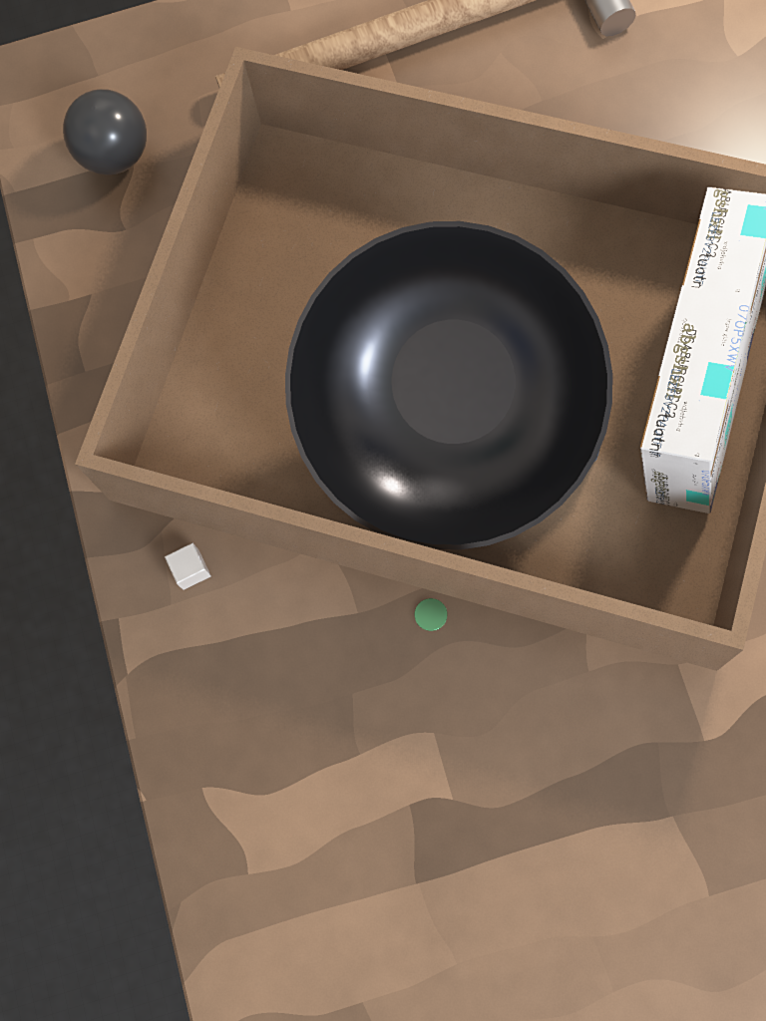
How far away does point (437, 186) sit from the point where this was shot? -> 85.1 centimetres
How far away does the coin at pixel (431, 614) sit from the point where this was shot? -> 76.8 centimetres
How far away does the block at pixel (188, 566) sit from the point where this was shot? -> 76.9 centimetres
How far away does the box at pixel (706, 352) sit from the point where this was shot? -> 70.4 centimetres
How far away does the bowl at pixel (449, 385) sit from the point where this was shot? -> 75.5 centimetres
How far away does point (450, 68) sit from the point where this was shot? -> 88.0 centimetres
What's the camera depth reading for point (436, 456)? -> 76.3 centimetres
